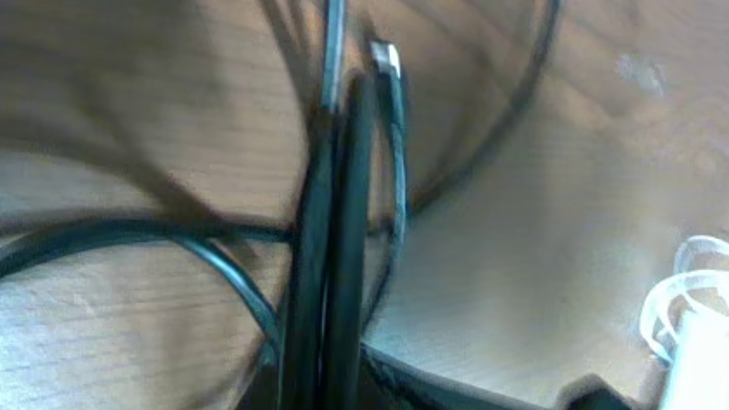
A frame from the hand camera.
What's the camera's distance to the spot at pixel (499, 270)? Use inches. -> approximately 11.7 inches
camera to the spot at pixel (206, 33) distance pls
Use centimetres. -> approximately 13.1 centimetres
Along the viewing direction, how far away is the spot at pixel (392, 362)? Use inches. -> approximately 9.6 inches
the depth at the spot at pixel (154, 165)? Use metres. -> approximately 0.131 metres
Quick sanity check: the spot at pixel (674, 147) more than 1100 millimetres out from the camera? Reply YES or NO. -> NO
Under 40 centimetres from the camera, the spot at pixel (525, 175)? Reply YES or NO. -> YES
